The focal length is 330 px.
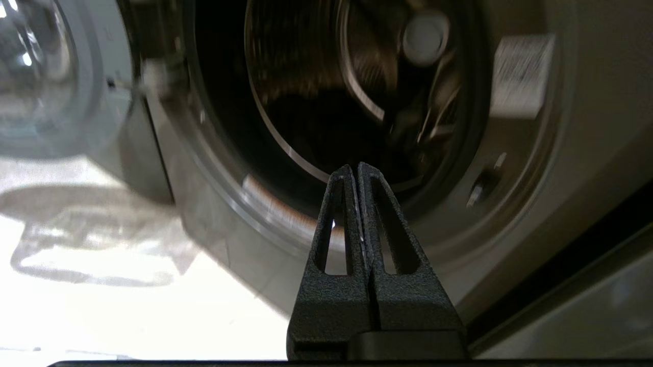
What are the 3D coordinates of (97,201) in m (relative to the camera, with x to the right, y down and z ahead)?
(-0.655, 0.046, 0.920)

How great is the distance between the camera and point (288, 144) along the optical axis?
0.63 m

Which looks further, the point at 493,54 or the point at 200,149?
the point at 200,149

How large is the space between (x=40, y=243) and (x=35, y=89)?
558 millimetres

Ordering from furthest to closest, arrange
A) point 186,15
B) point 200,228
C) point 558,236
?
1. point 200,228
2. point 186,15
3. point 558,236

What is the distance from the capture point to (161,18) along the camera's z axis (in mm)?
467

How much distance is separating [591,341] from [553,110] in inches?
9.54

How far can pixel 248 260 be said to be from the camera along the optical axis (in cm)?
69.4

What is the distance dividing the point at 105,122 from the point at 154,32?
0.17 m

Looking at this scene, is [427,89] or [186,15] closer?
[186,15]

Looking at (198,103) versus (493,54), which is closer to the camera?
(493,54)

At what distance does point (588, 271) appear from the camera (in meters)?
0.33

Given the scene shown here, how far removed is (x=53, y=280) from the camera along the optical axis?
75.4 centimetres

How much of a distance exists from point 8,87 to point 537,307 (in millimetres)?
719

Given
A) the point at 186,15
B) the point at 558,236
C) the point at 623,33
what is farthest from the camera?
the point at 186,15

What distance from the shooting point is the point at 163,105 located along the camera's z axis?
55.4 centimetres

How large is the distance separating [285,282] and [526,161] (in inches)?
19.02

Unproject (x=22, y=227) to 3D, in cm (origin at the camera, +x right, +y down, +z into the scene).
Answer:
(-78.9, 10.7, 83.4)

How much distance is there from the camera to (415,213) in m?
0.42

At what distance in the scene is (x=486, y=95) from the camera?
0.982 ft

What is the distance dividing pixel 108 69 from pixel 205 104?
14.2cm

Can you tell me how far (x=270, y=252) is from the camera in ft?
1.99

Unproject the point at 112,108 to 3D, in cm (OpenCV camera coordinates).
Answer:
(-33.9, -12.1, 50.9)
